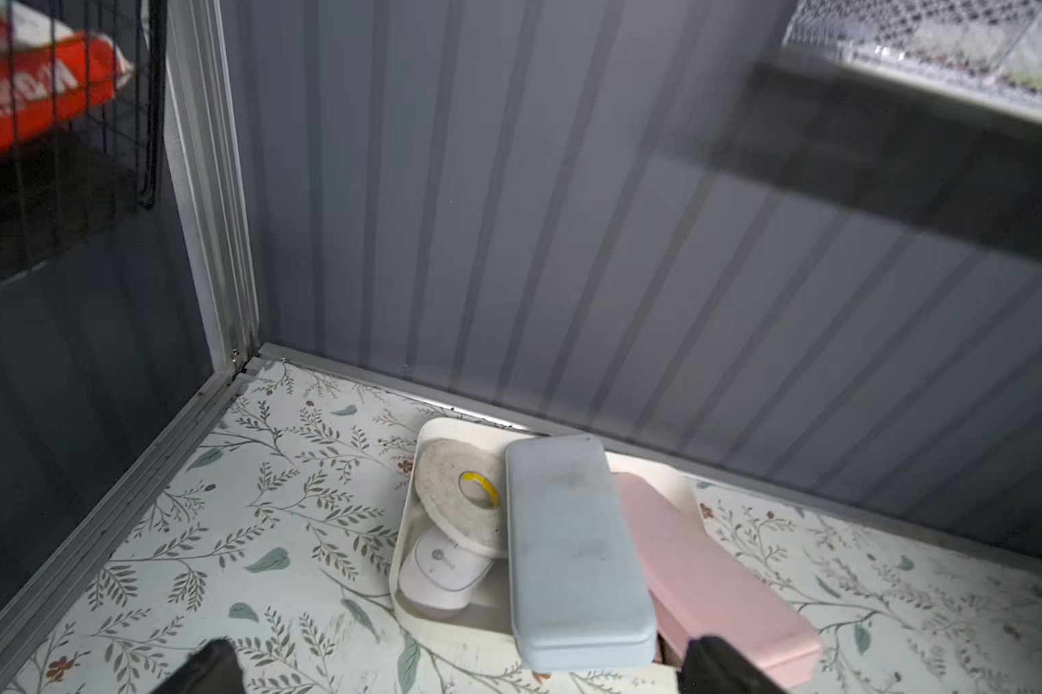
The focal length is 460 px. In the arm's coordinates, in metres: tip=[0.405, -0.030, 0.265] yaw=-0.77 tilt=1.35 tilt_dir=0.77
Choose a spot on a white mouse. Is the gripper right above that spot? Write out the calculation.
White mouse: at (442, 573)
Going straight down, the gripper lands: below the picture
Offset right in the picture: about 0.022 m
Offset up in the picture: about 0.143 m
Picture right, in the arm's axes = (cos(yaw), sin(yaw)) = (cos(-0.77), sin(-0.77)) = (0.718, -0.696)
Picture up, in the arm's axes = (-sin(yaw), cos(yaw)) = (0.696, 0.718)
Move = offset right * picture right + offset up * picture up = 0.022 * (0.718, -0.696) + 0.143 * (0.696, 0.718) = (0.115, 0.087) m
New position = tip + move = (0.405, -0.030) + (0.115, 0.087) = (0.520, 0.057) m
Length of the move = sqrt(0.115^2 + 0.087^2) = 0.144 m
Lined up (within 0.02 m)? 0.144 >= 0.02, so no
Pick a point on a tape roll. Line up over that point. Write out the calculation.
Tape roll: at (460, 492)
Going straight down, the gripper lands: below the picture
Offset right in the picture: about 0.035 m
Offset up in the picture: about 0.208 m
Picture right, in the arm's axes = (cos(yaw), sin(yaw)) = (cos(-0.77), sin(-0.77)) = (0.718, -0.696)
Picture up, in the arm's axes = (-sin(yaw), cos(yaw)) = (0.696, 0.718)
Move = offset right * picture right + offset up * picture up = 0.035 * (0.718, -0.696) + 0.208 * (0.696, 0.718) = (0.170, 0.125) m
New position = tip + move = (0.405, -0.030) + (0.170, 0.125) = (0.575, 0.095) m
Length of the move = sqrt(0.170^2 + 0.125^2) = 0.211 m
Lined up before the move (within 0.02 m)? 0.211 >= 0.02, so no
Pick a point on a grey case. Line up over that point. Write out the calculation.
Grey case: at (579, 552)
Going straight down, the gripper lands: below the picture
Offset right in the picture: about 0.111 m
Offset up in the picture: about 0.138 m
Picture right, in the arm's axes = (cos(yaw), sin(yaw)) = (cos(-0.77), sin(-0.77)) = (0.718, -0.696)
Picture up, in the arm's axes = (-sin(yaw), cos(yaw)) = (0.696, 0.718)
Move = offset right * picture right + offset up * picture up = 0.111 * (0.718, -0.696) + 0.138 * (0.696, 0.718) = (0.176, 0.022) m
New position = tip + move = (0.405, -0.030) + (0.176, 0.022) = (0.581, -0.008) m
Length of the move = sqrt(0.176^2 + 0.022^2) = 0.177 m
Lined up before the move (within 0.02 m)? 0.177 >= 0.02, so no
